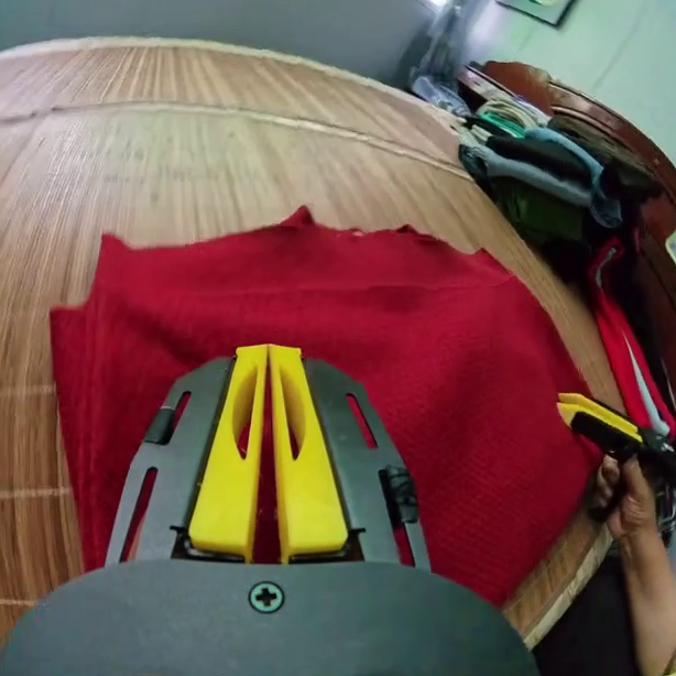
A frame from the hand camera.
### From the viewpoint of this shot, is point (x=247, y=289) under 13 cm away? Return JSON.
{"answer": false}

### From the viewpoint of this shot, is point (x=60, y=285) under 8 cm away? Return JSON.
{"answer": false}

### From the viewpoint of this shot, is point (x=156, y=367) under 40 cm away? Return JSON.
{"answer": true}

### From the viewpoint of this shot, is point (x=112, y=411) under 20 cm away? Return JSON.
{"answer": true}

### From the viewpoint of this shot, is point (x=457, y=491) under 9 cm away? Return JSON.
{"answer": false}

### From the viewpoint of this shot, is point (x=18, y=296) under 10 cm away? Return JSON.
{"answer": false}

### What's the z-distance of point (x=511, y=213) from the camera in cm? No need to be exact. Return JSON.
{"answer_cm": 79}

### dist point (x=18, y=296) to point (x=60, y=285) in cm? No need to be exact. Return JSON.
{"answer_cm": 4}

